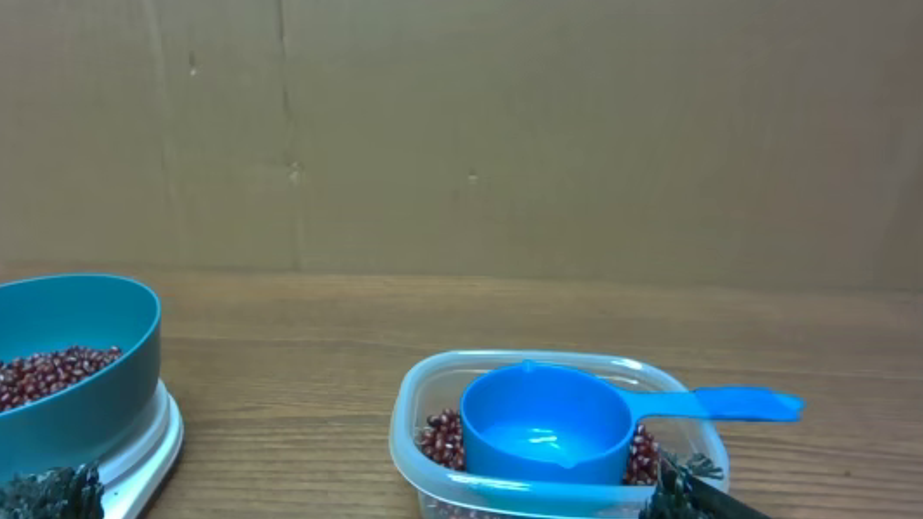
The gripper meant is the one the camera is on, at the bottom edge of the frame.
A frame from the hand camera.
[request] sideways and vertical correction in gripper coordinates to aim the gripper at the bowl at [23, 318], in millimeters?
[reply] Left by 249 millimetres, then down by 107 millimetres.
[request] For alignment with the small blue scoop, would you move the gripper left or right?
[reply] Right.
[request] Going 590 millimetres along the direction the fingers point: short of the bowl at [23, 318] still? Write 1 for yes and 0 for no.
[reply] 0
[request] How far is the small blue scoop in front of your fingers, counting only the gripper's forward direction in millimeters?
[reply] 194 millimetres.
